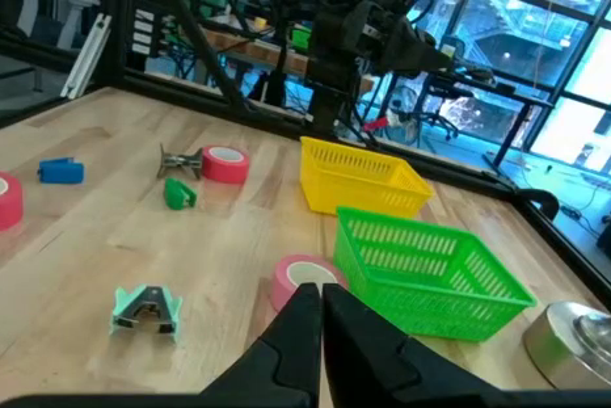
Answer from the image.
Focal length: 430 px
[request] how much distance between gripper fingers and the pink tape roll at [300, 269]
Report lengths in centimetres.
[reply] 25.3 cm.
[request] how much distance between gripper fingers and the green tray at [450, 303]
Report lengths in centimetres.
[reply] 24.7 cm.
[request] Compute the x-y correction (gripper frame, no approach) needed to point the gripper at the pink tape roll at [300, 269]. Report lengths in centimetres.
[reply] 0.1 cm left, 9.9 cm down.
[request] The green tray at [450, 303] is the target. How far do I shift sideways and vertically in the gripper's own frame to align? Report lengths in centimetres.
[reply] 11.2 cm right, 10.8 cm down.
